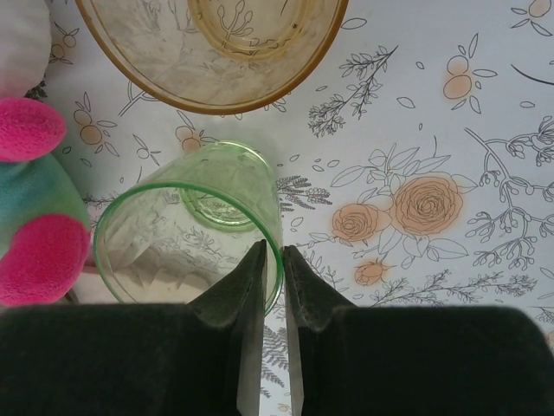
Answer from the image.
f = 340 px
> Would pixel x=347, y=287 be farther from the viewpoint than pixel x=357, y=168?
yes
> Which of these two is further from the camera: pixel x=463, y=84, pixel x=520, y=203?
pixel x=520, y=203
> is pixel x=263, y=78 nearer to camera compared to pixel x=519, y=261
yes
